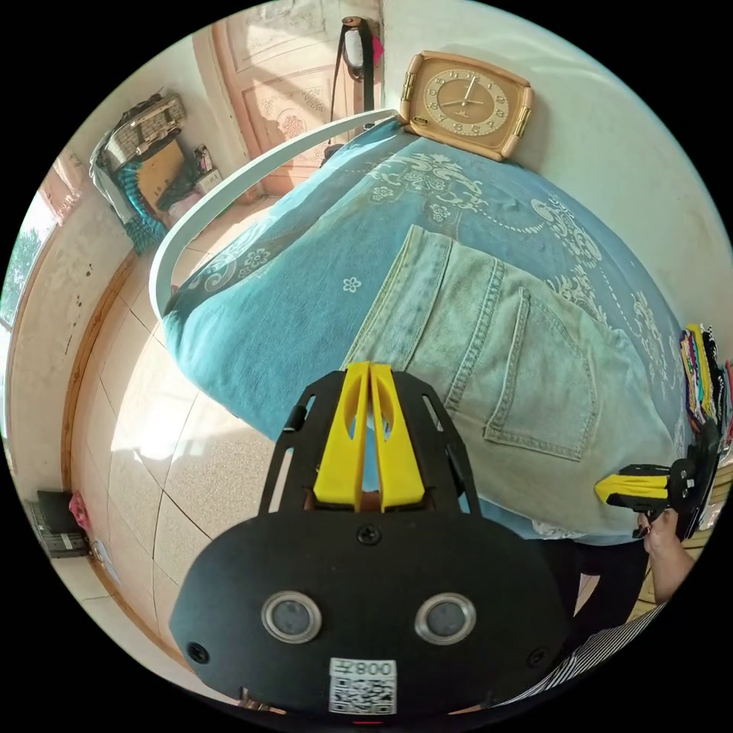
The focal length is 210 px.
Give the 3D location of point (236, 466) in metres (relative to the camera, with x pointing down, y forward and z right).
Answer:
(0.433, 0.824, -0.618)

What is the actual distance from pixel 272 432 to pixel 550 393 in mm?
374

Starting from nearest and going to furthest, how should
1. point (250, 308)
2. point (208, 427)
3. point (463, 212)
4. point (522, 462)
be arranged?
point (522, 462) < point (250, 308) < point (463, 212) < point (208, 427)

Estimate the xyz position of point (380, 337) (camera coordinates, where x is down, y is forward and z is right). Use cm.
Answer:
(-4.3, 25.6, 1.3)

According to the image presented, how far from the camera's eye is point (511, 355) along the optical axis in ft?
0.78

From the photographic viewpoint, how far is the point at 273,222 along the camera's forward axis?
12.62 inches

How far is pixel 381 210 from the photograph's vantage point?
13.10 inches

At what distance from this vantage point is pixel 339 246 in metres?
0.30

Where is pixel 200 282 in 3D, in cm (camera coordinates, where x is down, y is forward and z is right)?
(-15.3, 27.8, -28.9)

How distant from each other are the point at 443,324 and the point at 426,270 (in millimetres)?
81

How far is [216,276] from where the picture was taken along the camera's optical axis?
0.28 metres

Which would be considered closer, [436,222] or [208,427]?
[436,222]

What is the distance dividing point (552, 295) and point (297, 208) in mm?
480

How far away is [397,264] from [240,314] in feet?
0.78

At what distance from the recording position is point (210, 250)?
3.964ft

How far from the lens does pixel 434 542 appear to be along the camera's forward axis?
4.4 cm

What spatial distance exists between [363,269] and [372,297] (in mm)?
52

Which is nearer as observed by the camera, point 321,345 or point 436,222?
point 321,345

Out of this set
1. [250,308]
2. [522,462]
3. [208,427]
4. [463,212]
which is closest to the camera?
[522,462]

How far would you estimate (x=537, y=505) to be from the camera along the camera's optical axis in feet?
0.62

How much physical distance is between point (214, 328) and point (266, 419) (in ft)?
0.53

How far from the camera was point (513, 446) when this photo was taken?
0.21m
